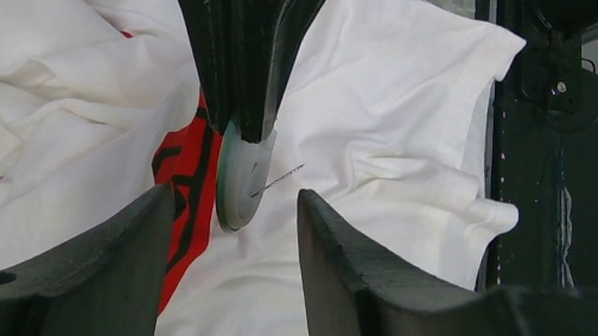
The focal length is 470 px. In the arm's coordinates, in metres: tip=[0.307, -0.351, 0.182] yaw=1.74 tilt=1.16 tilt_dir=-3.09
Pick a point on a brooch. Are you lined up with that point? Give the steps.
Brooch: pixel (240, 177)
Going straight down, the gripper lands at: (233, 199)
Gap right in the picture ≈ -0.004 m
Gap up in the picture ≈ 0.002 m
Picture right, in the arm's axes = (cos(yaw), sin(yaw)) = (cos(1.74), sin(1.74)) = (-0.168, 0.986)
Picture up, in the arm's axes = (-sin(yaw), cos(yaw)) = (-0.986, -0.168)
Move = gap right * picture right + gap up * picture up = -0.004 * (-0.168, 0.986) + 0.002 * (-0.986, -0.168) = (-0.001, -0.004) m
Target = tip + move = (0.307, -0.351) + (-0.001, -0.004) = (0.306, -0.355) m
Length of the move = sqrt((-0.001)^2 + (-0.004)^2) = 0.004 m
Lined up (within 0.02 m)? 0.004 < 0.02, so yes
